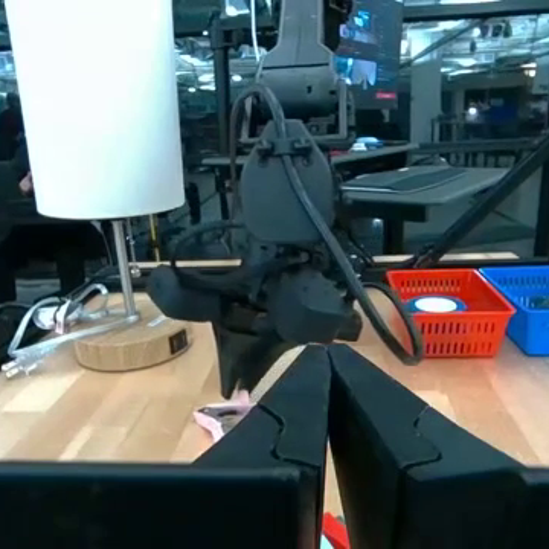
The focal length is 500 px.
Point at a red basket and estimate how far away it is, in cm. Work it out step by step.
Pixel: (461, 334)
Opposite edges: (412, 314), (513, 314)
Span in the image = 513 − 412 = 101 px
Physical span ≈ 10.3 cm
Distance = focal length × physical span / span in the image = 500 × 10.3 / 101 = 51.0 cm
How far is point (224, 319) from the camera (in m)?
0.380
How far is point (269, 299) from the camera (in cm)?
36.4
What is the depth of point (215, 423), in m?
0.428
